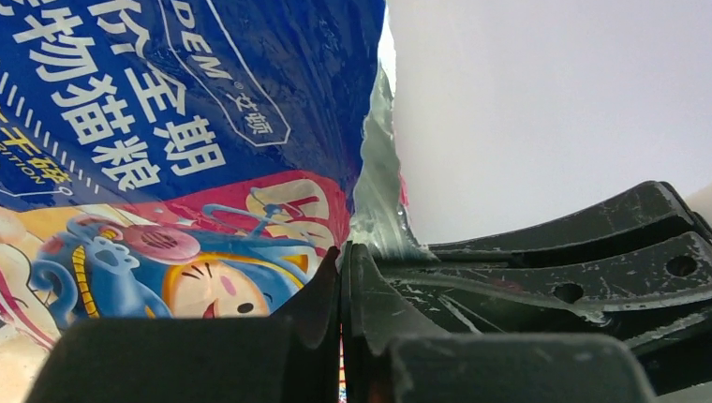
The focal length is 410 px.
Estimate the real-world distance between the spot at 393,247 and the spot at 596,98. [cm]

Best guess: 52.3 cm.

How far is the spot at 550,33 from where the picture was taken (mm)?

Roughly 535 mm.

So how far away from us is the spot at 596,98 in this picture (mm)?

The camera is 548 mm from the spot at 596,98.

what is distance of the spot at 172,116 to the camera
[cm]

13.2 cm, roughly.

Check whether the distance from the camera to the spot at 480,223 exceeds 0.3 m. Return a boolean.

True

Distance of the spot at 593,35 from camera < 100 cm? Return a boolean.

True

